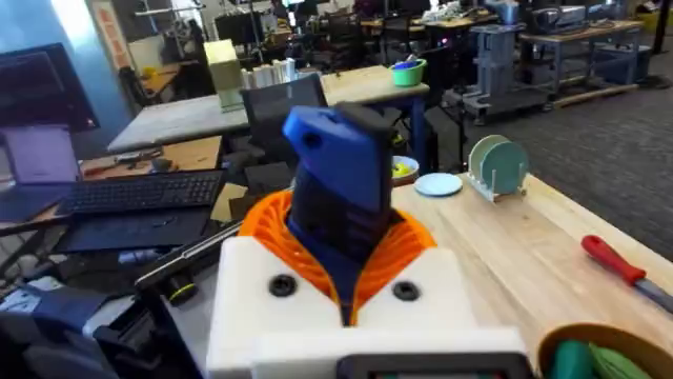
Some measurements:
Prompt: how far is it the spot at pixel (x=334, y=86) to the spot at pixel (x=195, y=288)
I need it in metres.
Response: Roughly 2.504 m.

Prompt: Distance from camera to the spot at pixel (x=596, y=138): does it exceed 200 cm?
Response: yep

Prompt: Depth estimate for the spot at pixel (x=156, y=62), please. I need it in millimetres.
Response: Its depth is about 5615 mm.

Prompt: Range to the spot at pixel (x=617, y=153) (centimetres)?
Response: That's 304.0 cm.

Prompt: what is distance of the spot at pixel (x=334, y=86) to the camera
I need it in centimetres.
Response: That's 266.9 cm.

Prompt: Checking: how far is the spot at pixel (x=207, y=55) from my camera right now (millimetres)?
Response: Approximately 2542 mm.

